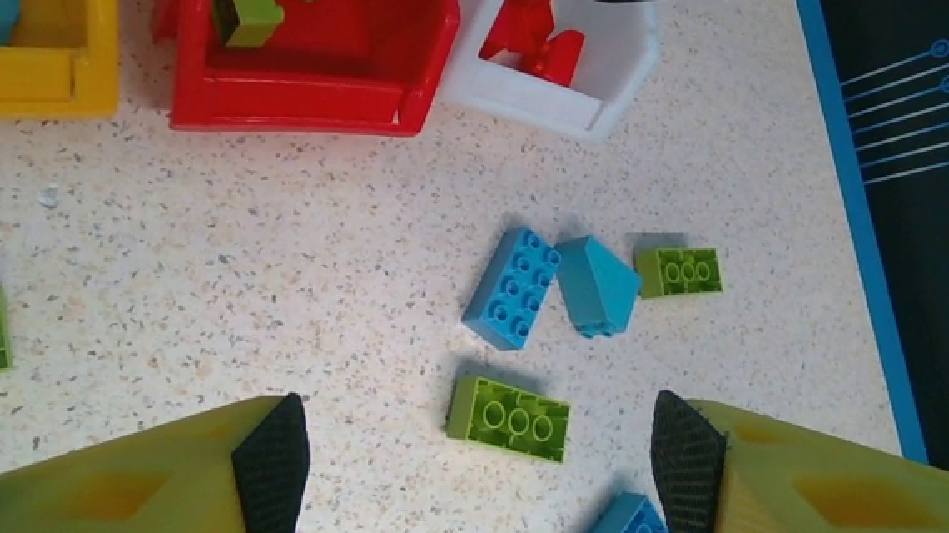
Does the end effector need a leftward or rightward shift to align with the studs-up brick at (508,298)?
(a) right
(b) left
a
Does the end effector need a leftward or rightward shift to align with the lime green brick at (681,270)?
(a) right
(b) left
a
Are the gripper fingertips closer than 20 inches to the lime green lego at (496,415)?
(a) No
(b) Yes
b
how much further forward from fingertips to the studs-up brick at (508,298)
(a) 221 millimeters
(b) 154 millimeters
a
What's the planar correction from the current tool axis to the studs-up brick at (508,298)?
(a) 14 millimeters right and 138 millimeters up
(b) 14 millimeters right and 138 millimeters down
b
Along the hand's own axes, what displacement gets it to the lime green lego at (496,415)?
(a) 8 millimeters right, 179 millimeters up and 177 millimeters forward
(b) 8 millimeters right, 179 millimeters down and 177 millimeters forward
b
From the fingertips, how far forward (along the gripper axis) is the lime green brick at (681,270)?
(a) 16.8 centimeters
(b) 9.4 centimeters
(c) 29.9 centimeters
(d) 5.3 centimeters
c
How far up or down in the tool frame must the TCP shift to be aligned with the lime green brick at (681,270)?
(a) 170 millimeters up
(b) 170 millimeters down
b
